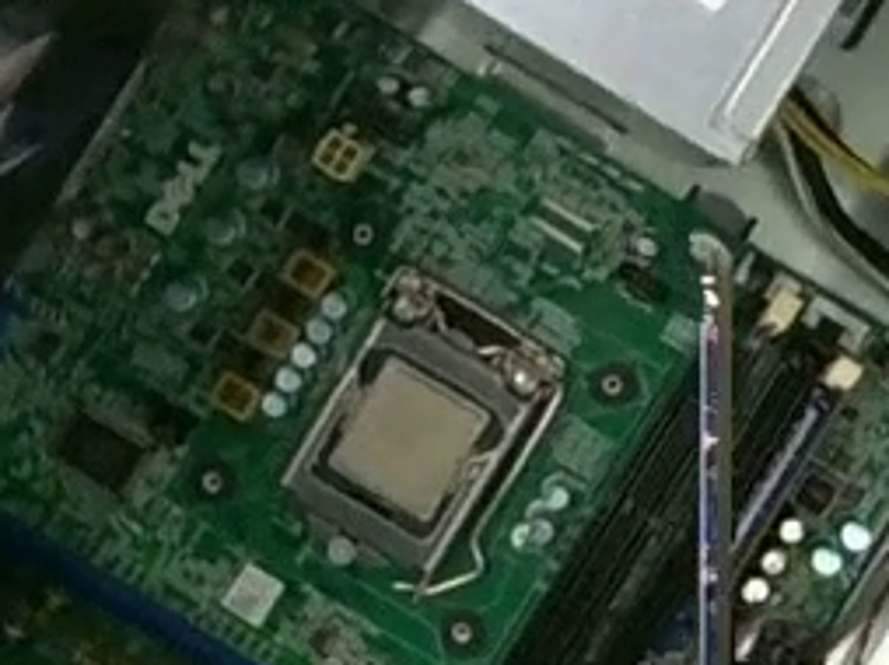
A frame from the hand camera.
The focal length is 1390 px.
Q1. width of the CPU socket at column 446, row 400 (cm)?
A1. Looks like 4.8 cm.

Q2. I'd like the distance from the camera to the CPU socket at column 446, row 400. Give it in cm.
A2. It's 35.3 cm away.

